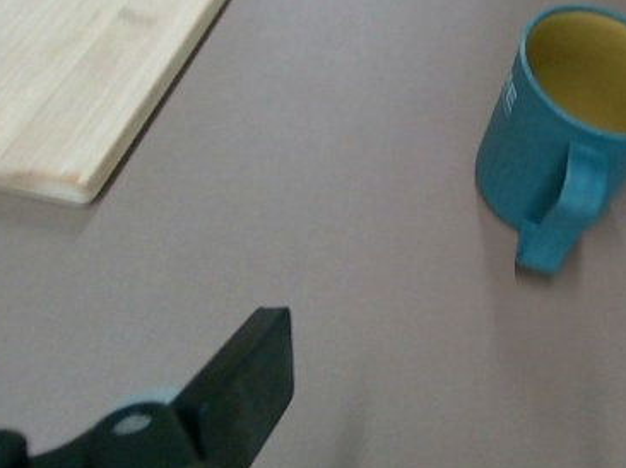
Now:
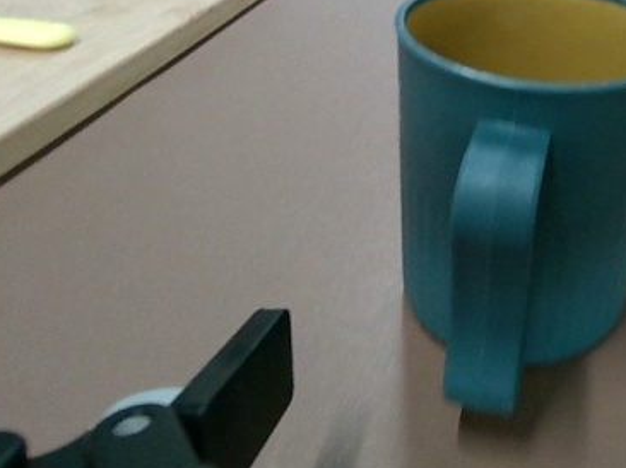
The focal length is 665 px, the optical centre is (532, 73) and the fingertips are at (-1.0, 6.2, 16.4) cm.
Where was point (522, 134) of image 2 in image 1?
[595, 155]
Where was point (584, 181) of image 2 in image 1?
[616, 172]
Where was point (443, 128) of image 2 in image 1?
[545, 136]
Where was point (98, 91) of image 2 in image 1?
out of view
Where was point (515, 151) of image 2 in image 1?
[592, 169]
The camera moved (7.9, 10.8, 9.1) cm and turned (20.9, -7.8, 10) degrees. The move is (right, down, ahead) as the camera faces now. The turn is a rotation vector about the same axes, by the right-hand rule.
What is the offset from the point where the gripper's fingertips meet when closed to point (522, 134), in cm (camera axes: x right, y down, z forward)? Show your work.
Same point in image 1: (595, 155)
Lens distortion: small
With the camera's turn undone = (595, 155) rotated by (-20.9, 7.8, -10) degrees = (741, 407)
Shift in y = 407 − 134 = 273 px
Pixels from centre = 407 − 73 = 334 px
Depth = (focal length × move down − pixels from centre × move ahead) ÷ shift = (665 × 10.8 − 334 × 9.1) ÷ 273 = (7182 − 3039.4) ÷ 273 = 4142.6 ÷ 273 = 15.2 cm
Right of the camera = (x − centre x) × depth ÷ focal length = (522 − 532) × 15.2 ÷ 665 = -0.2 cm
Down from the camera = (y − centre y) × depth ÷ focal length = (134 − 73) × 15.2 ÷ 665 = 1.4 cm
Offset = (right, down, depth) − fingertips = (-0.2, 1.4, 15.2) − (-1.0, 6.2, 16.4) = (0.8, -4.8, -1.2) cm
Would the fingertips close on that exact spot? no
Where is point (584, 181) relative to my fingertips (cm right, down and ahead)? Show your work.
Same point in image 1: (616, 172)
Lens distortion: small
With the camera's turn undone = (616, 172) rotated by (-20.9, 7.8, -10) degrees = (771, 425)
Shift in y = 425 − 181 = 244 px
Pixels from centre = 425 − 73 = 352 px
Depth = (focal length × move down − pixels from centre × move ahead) ÷ shift = (665 × 10.8 − 352 × 9.1) ÷ 244 = (7182 − 3203.2) ÷ 244 = 3978.8 ÷ 244 = 16.3 cm
Right of the camera = (x − centre x) × depth ÷ focal length = (584 − 532) × 16.3 ÷ 665 = 1.3 cm
Down from the camera = (y − centre y) × depth ÷ focal length = (181 − 73) × 16.3 ÷ 665 = 2.6 cm
Offset = (right, down, depth) − fingertips = (1.3, 2.6, 16.3) − (-1.0, 6.2, 16.4) = (2.3, -3.6, -0.1) cm
Would the fingertips close on that exact spot? no
